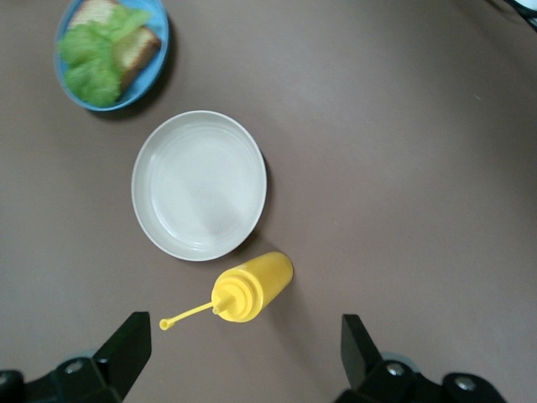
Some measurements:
How far do the arm's fingertips sit from the yellow squeeze bottle? (Unit: centimetres)
Approximately 11.2 cm.
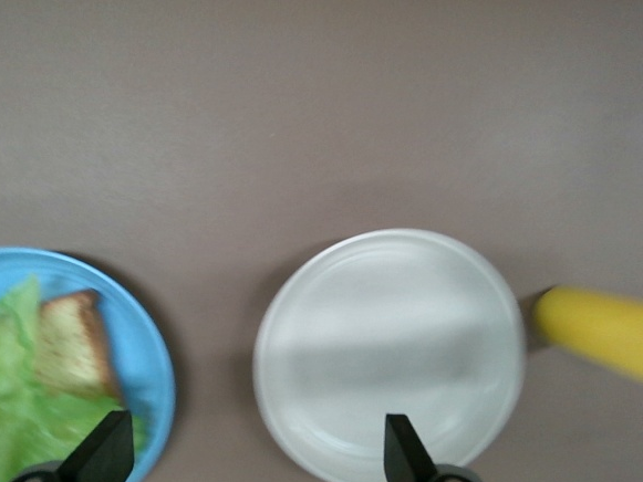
How far do the arm's fingertips sit from the yellow squeeze bottle? (Unit: centimetres)
Approximately 24.1 cm.
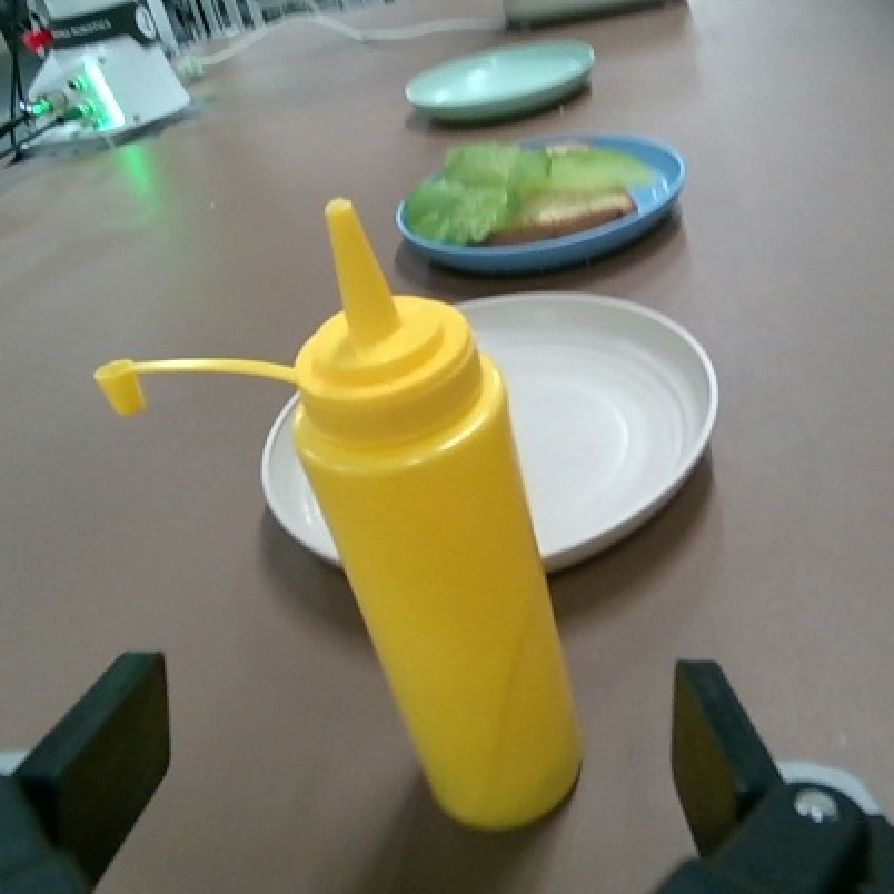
How far do the arm's fingertips sit from the bottle located at x=403, y=436? (Unit: centimetres)
Approximately 4.6 cm.
